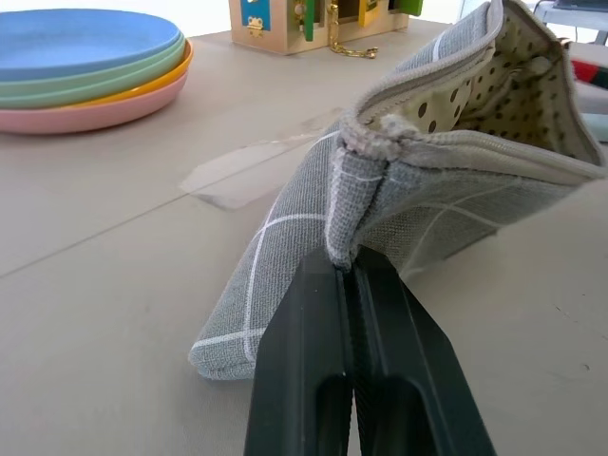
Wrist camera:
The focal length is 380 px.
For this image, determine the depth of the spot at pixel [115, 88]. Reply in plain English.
From the viewpoint of this photo, the spot at pixel [115, 88] is 258 millimetres away.
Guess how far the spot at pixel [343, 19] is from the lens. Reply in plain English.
The depth of the spot at pixel [343, 19] is 515 millimetres.
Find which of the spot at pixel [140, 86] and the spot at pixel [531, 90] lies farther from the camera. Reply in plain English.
Looking at the spot at pixel [140, 86] and the spot at pixel [531, 90], the one further back is the spot at pixel [140, 86].
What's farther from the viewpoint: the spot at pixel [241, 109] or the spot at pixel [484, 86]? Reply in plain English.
Between the spot at pixel [241, 109] and the spot at pixel [484, 86], the one lying at greater depth is the spot at pixel [241, 109].
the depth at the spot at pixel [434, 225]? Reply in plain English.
From the lens, the spot at pixel [434, 225] is about 112 millimetres away.
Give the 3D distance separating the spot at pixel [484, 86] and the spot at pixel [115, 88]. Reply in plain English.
The segment joining the spot at pixel [484, 86] and the spot at pixel [115, 88] has a length of 233 millimetres.
